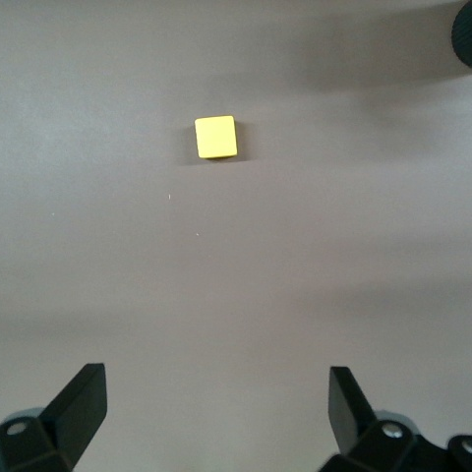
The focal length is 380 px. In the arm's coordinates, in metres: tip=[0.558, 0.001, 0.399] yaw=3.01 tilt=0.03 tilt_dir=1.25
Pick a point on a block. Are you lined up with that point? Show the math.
Block: pixel (215, 137)
Where the gripper would land: (238, 237)
Gap right in the image: about -0.025 m
Gap up in the image: about 0.139 m
Image right, in the arm's axes = (cos(yaw), sin(yaw)) = (cos(3.01), sin(3.01)) = (-0.991, 0.131)
Image up, in the arm's axes = (-sin(yaw), cos(yaw)) = (-0.131, -0.991)
Move = gap right * image right + gap up * image up = -0.025 * (-0.991, 0.131) + 0.139 * (-0.131, -0.991) = (0.007, -0.141) m
Goal = tip + move = (0.558, 0.001) + (0.007, -0.141) = (0.565, -0.140) m
Length of the move = sqrt(0.007^2 + (-0.141)^2) = 0.141 m
Lined up (within 0.02 m)? 0.141 >= 0.02, so no
